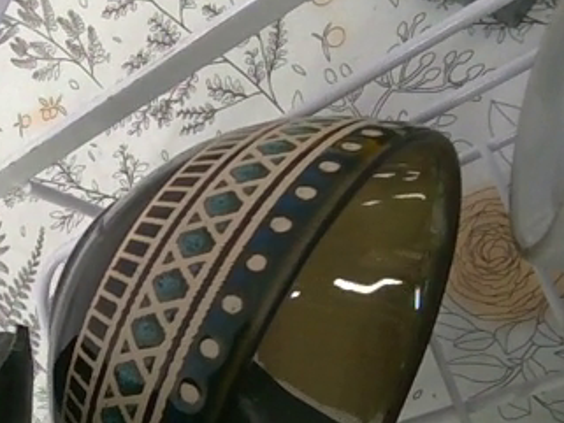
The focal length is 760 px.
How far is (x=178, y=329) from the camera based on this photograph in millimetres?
113

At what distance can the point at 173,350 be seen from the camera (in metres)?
0.113

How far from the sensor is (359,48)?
26.1 cm

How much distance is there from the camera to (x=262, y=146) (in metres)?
0.135

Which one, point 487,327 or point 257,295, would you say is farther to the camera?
point 487,327

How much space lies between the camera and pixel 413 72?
0.252m

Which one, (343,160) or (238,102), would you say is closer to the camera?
(343,160)

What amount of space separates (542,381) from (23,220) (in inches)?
8.39

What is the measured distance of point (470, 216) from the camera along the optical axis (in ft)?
0.778

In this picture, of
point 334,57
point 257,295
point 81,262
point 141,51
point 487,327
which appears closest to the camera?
point 257,295

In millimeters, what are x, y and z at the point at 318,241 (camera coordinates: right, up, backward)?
(5, -5, -119)

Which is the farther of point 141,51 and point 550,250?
point 141,51

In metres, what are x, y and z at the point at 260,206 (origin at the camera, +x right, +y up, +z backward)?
(-0.004, 0.001, -0.121)

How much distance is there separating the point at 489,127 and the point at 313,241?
5.37 inches

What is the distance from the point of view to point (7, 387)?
11.0 centimetres

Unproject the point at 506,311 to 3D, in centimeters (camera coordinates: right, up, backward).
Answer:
(6.1, -2.9, -22.9)

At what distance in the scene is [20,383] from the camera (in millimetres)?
119

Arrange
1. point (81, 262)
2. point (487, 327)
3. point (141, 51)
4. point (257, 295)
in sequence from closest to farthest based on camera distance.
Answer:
point (257, 295)
point (81, 262)
point (487, 327)
point (141, 51)

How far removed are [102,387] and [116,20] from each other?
0.226m

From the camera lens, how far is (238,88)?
0.918 ft

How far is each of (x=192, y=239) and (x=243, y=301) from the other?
0.015 metres

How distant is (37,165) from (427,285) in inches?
3.72

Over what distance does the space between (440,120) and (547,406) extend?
0.088m
